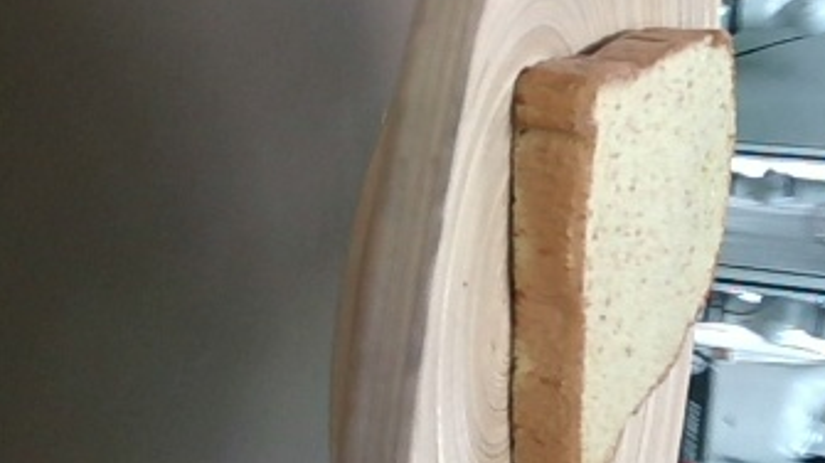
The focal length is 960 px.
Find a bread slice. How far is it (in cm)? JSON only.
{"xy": [621, 141], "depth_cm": 20.7}
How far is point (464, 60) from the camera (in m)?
0.117
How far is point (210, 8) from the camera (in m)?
0.269
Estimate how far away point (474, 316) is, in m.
0.195
